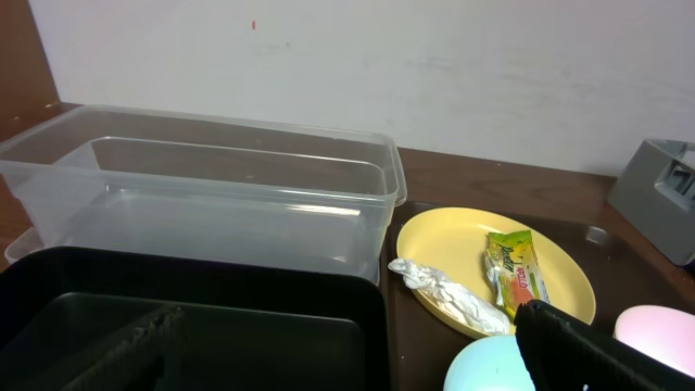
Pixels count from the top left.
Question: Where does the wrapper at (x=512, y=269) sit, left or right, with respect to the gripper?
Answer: Right

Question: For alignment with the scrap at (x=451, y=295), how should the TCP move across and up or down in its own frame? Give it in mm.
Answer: 81 millimetres right, 122 millimetres down

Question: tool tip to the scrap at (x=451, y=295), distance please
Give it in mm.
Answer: 207 millimetres

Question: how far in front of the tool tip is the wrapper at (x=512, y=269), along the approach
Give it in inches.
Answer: 8.4 inches

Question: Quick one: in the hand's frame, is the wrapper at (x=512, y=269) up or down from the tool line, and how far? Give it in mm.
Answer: 150 millimetres down

